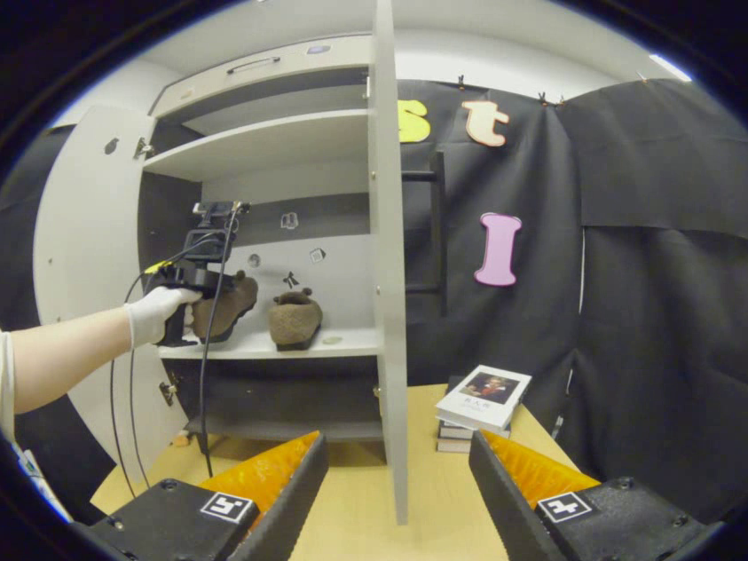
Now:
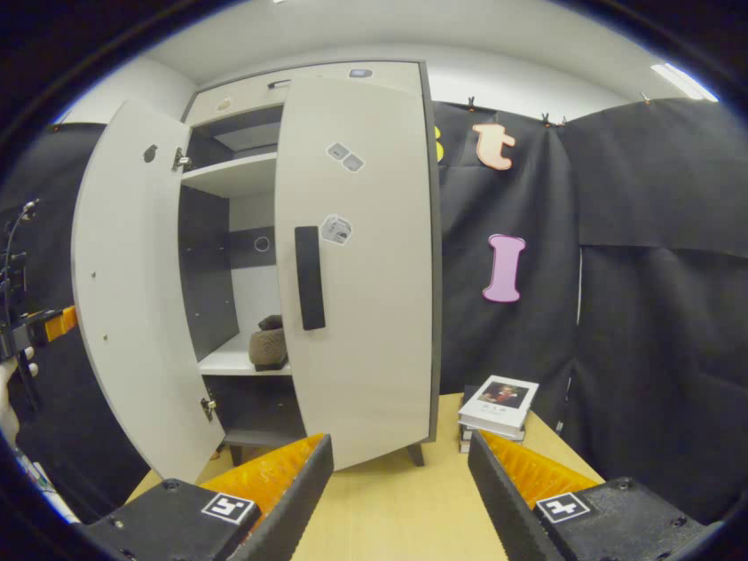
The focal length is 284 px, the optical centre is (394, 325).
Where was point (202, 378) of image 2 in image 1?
[162, 362]
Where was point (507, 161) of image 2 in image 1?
[501, 138]
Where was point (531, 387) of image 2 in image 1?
[522, 380]
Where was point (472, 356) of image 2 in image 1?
[463, 344]
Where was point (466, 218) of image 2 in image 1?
[457, 196]
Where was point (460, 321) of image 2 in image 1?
[450, 306]
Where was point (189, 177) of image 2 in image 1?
[150, 164]
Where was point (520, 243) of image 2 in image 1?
[515, 223]
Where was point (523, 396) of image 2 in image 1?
[511, 389]
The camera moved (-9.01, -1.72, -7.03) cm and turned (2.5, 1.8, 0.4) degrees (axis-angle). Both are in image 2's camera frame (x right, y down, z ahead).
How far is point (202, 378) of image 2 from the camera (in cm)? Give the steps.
Same point in image 1: (162, 362)
Lens distortion: too large to triangulate
Depth ≈ 48.8 cm
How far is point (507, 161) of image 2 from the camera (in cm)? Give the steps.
Same point in image 1: (501, 138)
Lens distortion: too large to triangulate
Depth ≈ 94.6 cm
